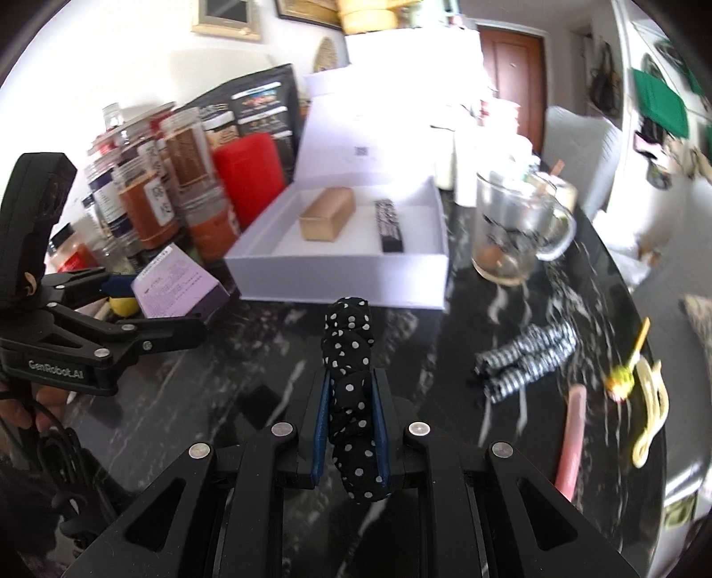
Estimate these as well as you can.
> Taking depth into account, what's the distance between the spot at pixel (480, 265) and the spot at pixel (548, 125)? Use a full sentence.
As the crow flies, the spot at pixel (480, 265) to the spot at pixel (548, 125) is 78.0 centimeters.
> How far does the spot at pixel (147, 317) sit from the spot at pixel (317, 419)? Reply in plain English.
Straight-line distance, the spot at pixel (317, 419) to the spot at pixel (147, 317): 13.1 centimeters.
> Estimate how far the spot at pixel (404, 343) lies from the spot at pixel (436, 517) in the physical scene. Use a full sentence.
The distance separating the spot at pixel (436, 517) and the spot at pixel (404, 343) is roughly 19.0 centimeters.
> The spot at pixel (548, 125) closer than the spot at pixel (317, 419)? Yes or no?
No.
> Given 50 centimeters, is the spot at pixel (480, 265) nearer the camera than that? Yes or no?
Yes.
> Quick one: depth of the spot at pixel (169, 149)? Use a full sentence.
The z-distance from the camera to the spot at pixel (169, 149) is 25.9 centimeters.
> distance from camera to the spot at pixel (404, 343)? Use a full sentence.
The scene depth at the spot at pixel (404, 343) is 22.9 centimeters.
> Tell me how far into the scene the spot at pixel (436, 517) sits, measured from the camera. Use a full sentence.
Measured from the camera, the spot at pixel (436, 517) is 4.1 centimeters away.
